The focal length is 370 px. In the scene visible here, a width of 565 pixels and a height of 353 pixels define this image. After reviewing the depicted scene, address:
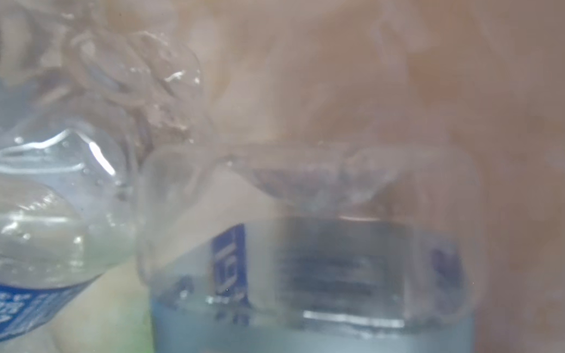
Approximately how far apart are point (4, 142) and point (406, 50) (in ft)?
0.30

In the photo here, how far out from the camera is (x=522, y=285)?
8.5cm

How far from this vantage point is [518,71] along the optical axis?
0.08 meters

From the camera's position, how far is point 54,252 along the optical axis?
0.09 metres

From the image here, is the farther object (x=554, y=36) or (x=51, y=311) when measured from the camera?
(x=51, y=311)

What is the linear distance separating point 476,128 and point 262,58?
0.06 metres

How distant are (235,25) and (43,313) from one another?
94 millimetres

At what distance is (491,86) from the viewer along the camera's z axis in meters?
0.08

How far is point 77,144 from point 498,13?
3.90 inches

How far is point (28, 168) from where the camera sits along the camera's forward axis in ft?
0.28

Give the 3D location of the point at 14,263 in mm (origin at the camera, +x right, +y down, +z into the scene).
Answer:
(-57, 18, 85)

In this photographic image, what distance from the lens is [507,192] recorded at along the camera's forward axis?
0.08 meters

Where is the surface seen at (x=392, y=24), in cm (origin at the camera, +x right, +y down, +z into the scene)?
(2.8, -3.6, 9.2)

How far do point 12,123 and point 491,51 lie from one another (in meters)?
0.11

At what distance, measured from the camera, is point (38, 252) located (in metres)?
0.09

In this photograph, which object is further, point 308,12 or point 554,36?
point 308,12

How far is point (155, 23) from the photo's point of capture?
12.3 centimetres

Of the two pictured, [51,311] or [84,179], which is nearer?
[84,179]

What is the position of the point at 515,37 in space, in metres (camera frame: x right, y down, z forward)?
(0.054, -0.030, 0.081)

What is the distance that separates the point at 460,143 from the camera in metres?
0.09
